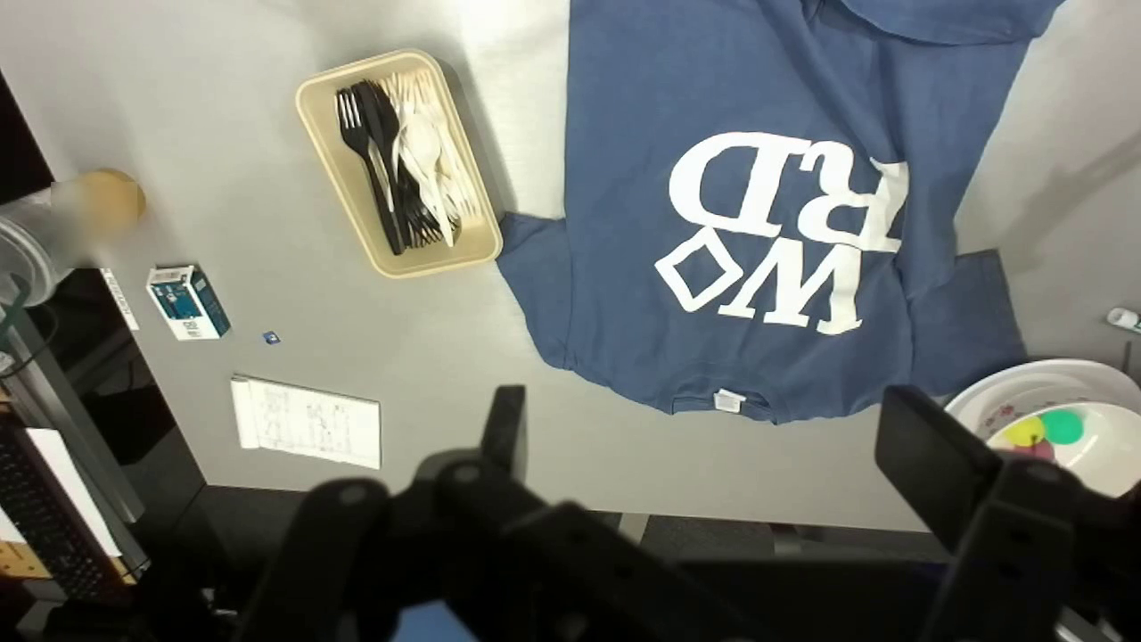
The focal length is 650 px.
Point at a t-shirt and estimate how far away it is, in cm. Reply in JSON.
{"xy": [775, 214], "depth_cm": 68.3}
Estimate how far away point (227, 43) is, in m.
0.654
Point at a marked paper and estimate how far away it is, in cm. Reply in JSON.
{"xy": [307, 420], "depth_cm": 94.8}
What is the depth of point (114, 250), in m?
0.815
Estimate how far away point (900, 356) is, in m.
0.748
